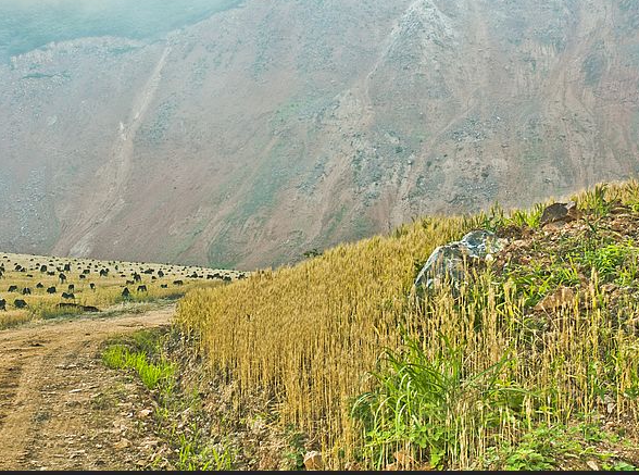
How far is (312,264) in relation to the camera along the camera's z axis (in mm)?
11610

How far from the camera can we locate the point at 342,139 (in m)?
62.8

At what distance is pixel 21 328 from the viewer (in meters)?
15.5

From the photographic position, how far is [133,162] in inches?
2742

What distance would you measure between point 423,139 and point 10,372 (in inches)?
2193

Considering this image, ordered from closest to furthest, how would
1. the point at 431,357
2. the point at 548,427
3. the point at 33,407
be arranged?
the point at 548,427, the point at 431,357, the point at 33,407

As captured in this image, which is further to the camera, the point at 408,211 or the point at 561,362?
the point at 408,211

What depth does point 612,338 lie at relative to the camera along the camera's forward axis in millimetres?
5562

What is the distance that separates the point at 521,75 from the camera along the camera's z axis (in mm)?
66233

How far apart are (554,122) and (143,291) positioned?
48.0m

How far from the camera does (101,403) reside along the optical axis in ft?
25.0

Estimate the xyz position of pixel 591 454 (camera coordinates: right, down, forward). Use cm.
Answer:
(169, 134, 421)

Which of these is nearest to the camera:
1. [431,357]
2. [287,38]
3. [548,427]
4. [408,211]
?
[548,427]

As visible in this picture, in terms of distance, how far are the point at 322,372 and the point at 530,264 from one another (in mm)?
2652

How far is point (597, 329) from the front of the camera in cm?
558

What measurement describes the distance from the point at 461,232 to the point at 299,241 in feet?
153

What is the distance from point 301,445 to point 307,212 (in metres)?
52.5

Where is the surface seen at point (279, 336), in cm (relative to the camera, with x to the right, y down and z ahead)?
(-47, 115, 757)

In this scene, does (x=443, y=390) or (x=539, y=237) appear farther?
(x=539, y=237)

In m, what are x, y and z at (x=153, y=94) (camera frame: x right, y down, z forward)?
(-20.01, -17.31, 75.43)

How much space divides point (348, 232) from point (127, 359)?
4592 centimetres

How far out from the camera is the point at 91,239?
62.2 meters

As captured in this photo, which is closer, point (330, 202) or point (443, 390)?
point (443, 390)
